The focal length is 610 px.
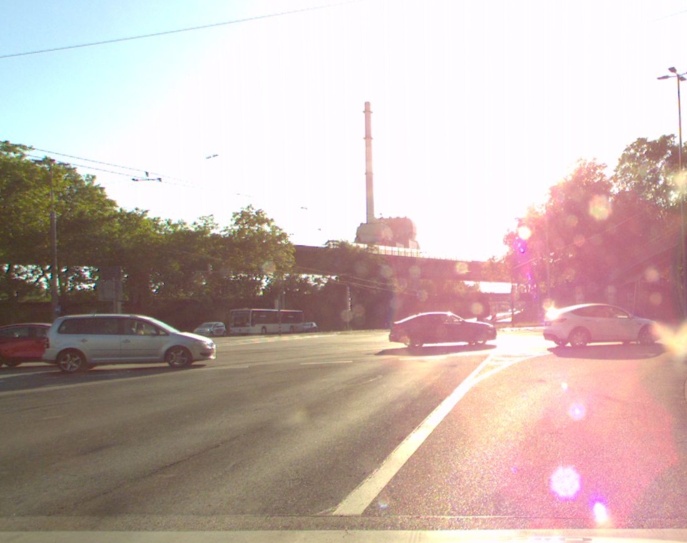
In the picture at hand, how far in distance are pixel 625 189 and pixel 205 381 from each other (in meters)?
64.4

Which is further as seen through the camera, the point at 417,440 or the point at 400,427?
the point at 400,427

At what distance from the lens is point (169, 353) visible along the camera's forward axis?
2043 cm

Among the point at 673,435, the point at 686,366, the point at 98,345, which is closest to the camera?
the point at 673,435

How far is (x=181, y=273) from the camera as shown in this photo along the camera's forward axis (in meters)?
82.8

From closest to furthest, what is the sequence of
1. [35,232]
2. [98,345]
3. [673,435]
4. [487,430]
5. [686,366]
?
[673,435]
[487,430]
[686,366]
[98,345]
[35,232]

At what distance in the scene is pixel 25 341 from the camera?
23.7 meters

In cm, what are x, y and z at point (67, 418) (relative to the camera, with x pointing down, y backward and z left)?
(226, -1095, 394)

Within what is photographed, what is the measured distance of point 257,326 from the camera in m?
71.7

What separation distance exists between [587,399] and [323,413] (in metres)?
4.17

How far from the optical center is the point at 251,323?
70664mm

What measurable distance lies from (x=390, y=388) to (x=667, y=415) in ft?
19.1

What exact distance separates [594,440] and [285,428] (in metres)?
4.16

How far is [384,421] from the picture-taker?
28.2ft

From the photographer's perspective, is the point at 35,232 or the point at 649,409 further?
the point at 35,232

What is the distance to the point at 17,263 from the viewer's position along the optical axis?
222 feet

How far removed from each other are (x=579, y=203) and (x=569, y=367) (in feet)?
210

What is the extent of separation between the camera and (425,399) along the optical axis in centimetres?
1037

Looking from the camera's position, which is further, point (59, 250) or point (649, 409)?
point (59, 250)

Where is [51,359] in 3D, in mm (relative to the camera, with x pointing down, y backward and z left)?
(2524, -20290, 7622)

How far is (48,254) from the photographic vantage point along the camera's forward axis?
66.2 meters

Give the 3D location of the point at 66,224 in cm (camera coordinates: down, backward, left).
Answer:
(-398, -6735, 2376)

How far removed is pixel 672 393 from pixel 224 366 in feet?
46.8
